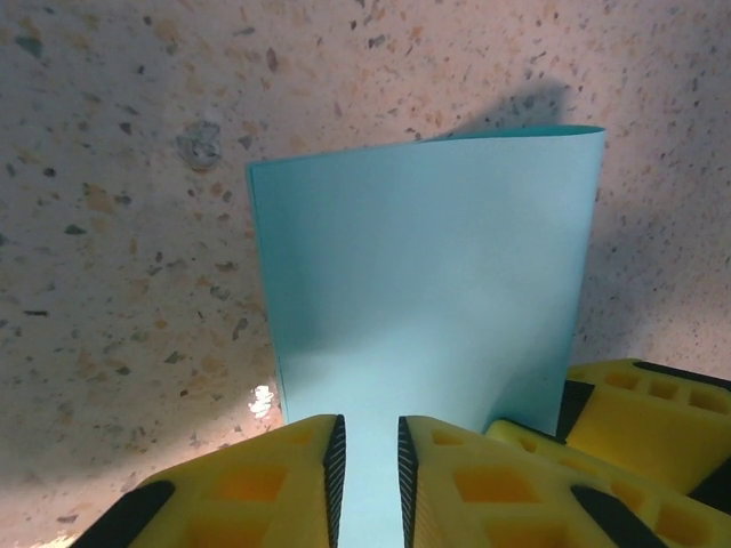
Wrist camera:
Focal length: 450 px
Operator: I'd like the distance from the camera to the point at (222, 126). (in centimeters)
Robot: 8 cm
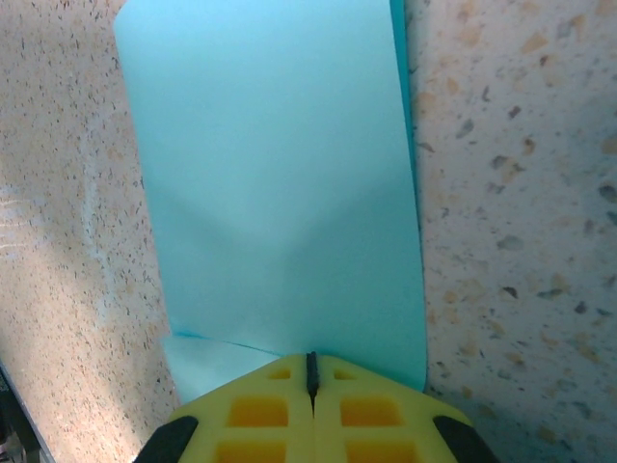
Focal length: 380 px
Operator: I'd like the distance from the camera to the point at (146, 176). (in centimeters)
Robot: 13 cm
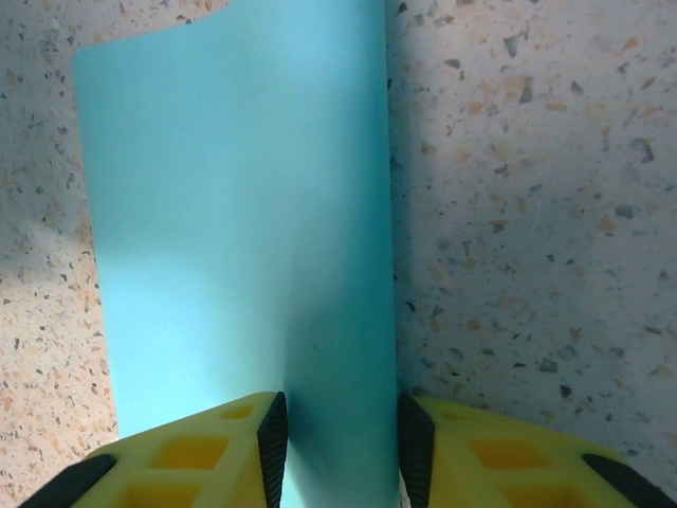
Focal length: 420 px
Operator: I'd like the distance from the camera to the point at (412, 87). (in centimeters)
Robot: 8 cm
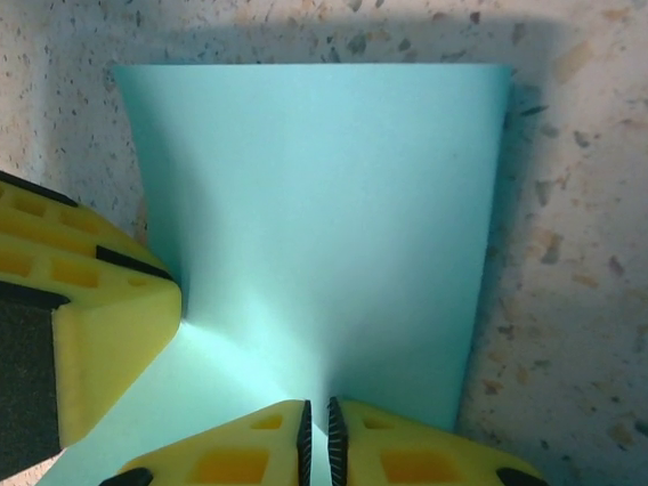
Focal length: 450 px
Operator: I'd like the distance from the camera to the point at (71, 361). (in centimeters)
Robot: 8 cm
